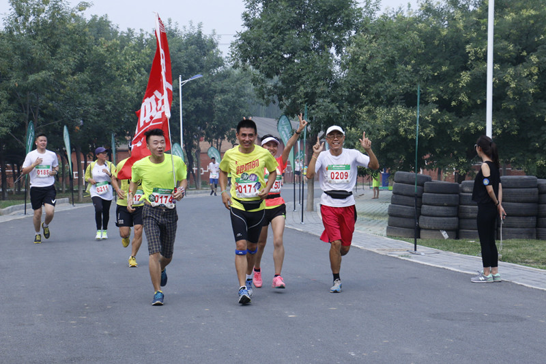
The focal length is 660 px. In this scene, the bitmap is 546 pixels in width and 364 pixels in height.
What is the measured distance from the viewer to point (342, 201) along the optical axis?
25.9 ft

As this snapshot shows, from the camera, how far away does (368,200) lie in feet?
110

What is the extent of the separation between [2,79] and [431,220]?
2323 cm

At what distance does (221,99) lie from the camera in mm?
57750

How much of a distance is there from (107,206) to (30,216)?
29.2ft

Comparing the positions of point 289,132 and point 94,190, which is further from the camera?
point 289,132

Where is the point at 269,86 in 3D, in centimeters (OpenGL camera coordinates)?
(-13, 319, -2212)

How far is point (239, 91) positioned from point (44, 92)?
102 ft

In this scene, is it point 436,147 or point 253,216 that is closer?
point 253,216

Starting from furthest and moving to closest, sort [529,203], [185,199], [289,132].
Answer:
[185,199]
[289,132]
[529,203]

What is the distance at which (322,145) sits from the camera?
7.68 m

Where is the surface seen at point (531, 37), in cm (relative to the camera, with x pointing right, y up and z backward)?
(825, 462, -2119)

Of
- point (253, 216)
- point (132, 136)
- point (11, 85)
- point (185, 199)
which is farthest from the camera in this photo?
point (132, 136)

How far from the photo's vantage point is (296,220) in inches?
766

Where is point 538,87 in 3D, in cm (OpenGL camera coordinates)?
(830, 297, -2075)

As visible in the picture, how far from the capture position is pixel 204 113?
192 ft

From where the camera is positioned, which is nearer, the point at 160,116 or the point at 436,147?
the point at 160,116

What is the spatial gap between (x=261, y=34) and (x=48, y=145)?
18.3 m

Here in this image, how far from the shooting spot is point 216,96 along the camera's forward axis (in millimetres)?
58062

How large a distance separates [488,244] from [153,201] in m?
4.39

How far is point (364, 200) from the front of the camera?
1323 inches

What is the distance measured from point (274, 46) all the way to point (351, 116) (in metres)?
3.38

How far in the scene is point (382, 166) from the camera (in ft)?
70.1
